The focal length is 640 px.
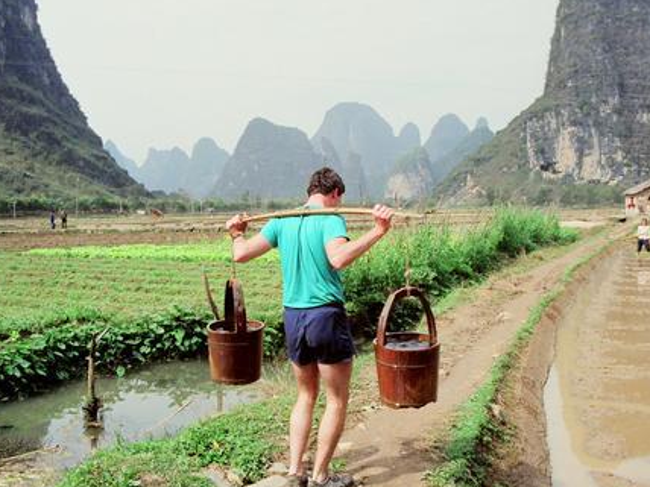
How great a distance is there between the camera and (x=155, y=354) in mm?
8913

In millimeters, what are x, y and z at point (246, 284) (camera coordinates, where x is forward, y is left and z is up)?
(14395, 1767, -926)

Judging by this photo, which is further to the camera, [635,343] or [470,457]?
[635,343]

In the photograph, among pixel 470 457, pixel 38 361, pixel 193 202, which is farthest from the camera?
pixel 193 202

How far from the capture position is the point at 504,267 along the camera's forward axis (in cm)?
1808

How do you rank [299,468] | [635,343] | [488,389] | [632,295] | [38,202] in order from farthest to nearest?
[38,202] → [632,295] → [635,343] → [488,389] → [299,468]

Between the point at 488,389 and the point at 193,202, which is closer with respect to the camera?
the point at 488,389

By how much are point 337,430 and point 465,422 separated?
1853mm

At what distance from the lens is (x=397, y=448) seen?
4568 millimetres

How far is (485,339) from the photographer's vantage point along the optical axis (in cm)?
874

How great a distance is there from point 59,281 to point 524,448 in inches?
507

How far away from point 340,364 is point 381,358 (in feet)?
0.91

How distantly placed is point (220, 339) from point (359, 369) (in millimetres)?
3395

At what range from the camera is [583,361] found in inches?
334

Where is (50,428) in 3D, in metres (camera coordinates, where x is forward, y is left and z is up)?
(6.61, 2.87, -1.94)

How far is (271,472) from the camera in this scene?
4257mm

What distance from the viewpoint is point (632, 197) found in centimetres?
5489

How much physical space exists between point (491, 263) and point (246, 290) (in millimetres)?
7400

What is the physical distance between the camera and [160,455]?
14.5 ft

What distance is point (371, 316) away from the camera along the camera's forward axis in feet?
36.6

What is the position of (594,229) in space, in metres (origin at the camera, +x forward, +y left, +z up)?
(37.29, -15.35, 0.78)

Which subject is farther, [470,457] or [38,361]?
[38,361]

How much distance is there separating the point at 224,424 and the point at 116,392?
10.7ft
